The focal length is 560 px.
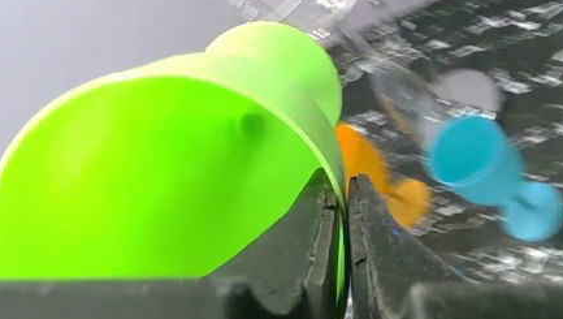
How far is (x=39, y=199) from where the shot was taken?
146 millimetres

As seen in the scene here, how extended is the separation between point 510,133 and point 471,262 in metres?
0.180

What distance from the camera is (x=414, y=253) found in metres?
0.089

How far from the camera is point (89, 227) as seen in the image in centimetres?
16.0

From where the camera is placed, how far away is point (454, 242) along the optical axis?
71.3cm

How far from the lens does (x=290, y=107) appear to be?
0.416 feet

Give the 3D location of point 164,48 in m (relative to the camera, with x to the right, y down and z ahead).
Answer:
(-0.183, -0.176, 0.909)

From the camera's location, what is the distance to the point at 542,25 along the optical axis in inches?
29.87

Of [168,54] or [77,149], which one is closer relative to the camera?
[77,149]

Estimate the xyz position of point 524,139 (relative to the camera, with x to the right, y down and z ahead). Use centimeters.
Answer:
(31.6, -2.5, 69.9)

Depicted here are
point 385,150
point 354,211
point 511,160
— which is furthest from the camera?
point 385,150

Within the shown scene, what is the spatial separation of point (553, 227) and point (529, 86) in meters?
0.210

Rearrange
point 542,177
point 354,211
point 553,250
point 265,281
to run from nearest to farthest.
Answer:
point 265,281 → point 354,211 → point 553,250 → point 542,177

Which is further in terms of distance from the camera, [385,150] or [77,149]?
[385,150]

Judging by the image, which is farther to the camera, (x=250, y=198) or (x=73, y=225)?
(x=250, y=198)

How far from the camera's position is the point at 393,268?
0.083 meters

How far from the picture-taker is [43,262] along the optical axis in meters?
0.149

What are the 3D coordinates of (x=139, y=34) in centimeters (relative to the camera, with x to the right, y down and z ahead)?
(-21.5, -19.3, 88.3)

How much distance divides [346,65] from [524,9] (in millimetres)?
365

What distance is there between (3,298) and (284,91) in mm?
100

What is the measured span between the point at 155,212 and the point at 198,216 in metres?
0.014

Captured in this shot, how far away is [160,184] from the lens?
17.6 cm
